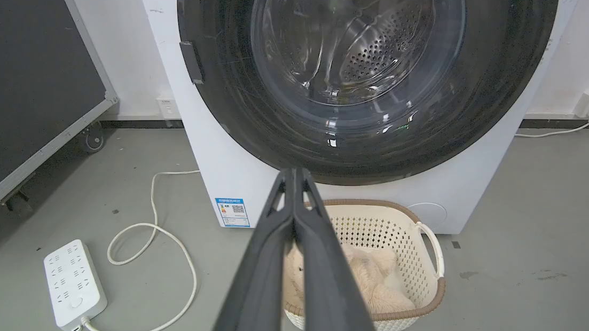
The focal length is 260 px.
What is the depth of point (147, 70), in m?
1.025
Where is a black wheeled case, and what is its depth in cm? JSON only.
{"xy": [26, 77], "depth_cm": 73.5}
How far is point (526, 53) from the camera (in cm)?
32.7
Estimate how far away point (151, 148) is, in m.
1.069
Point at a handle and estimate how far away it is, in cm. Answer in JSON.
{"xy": [191, 62], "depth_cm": 37.5}
